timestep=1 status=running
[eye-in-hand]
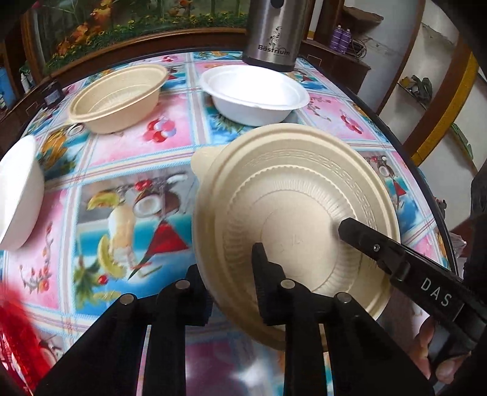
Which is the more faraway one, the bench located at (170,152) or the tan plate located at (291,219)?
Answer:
The bench
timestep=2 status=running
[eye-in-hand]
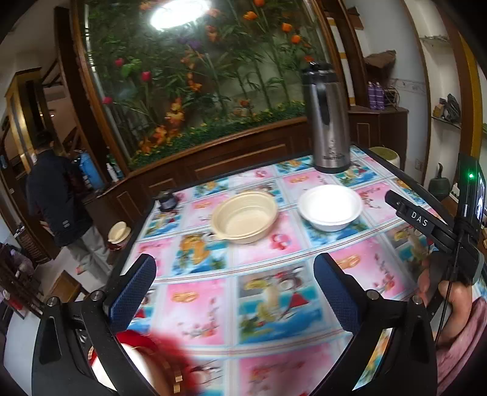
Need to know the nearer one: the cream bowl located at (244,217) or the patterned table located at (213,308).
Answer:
The patterned table
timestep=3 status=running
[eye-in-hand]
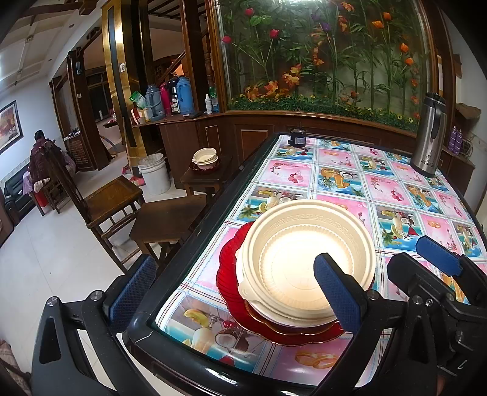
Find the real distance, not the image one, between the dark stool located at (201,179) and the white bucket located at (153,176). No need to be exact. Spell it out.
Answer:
Thirty-eight inches
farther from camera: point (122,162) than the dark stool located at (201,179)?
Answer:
Yep
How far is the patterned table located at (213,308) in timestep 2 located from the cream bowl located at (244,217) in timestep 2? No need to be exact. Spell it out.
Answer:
Nine inches
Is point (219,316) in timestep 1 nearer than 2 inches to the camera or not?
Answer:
Nope
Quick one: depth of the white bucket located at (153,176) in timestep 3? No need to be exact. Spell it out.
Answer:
Seventy inches
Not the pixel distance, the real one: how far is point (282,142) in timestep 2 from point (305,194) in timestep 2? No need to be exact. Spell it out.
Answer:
Thirty-eight inches
